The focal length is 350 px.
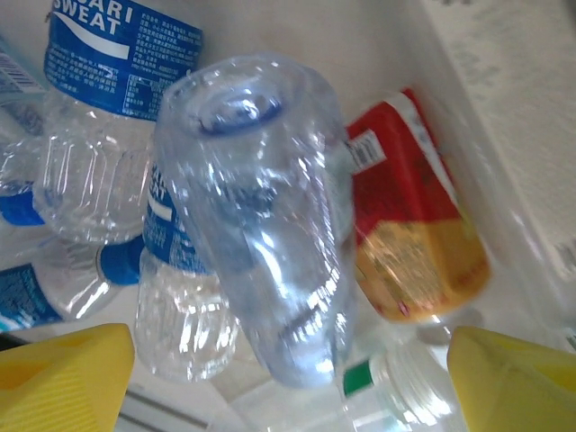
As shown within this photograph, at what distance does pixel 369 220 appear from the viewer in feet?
0.46

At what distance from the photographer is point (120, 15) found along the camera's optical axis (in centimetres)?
13.8

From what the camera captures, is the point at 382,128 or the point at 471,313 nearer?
the point at 382,128

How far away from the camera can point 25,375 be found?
70 mm

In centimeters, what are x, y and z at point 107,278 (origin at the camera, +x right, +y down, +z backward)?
(-10.6, 3.7, -20.9)

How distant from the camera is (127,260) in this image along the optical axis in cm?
20.4

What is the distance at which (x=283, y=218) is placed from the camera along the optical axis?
116mm

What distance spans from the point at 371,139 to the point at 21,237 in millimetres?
244

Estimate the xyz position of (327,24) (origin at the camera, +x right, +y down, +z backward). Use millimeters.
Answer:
(20, -95, -174)

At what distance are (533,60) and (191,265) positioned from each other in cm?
15.1

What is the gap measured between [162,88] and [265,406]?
228 mm

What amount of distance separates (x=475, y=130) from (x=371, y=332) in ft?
0.46

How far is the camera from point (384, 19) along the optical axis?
6.58 inches

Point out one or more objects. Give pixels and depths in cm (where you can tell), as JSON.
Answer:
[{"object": "clear tilted bottle", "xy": [262, 226]}, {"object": "red-labelled bottle", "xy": [405, 226], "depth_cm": 13.5}]

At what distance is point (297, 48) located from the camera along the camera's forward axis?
181 millimetres

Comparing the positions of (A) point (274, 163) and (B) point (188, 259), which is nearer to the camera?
(A) point (274, 163)

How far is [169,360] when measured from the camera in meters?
0.19

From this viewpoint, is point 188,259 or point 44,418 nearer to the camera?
point 44,418
